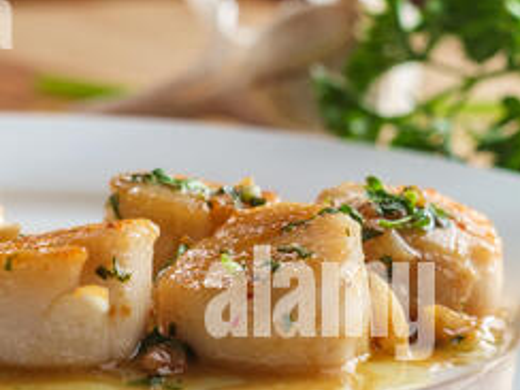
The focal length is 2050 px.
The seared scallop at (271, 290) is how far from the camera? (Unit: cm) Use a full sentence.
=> Seen from the camera, the seared scallop at (271, 290) lies at a depth of 41.0 centimeters.
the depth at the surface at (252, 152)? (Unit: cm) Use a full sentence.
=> The estimated depth of the surface at (252, 152) from the camera is 54.8 centimeters.
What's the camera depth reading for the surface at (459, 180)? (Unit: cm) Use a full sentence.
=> From the viewpoint of this photo, the surface at (459, 180) is 51.9 centimeters away.
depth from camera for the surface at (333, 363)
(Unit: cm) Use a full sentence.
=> The surface at (333, 363) has a depth from the camera of 41.0 centimeters.
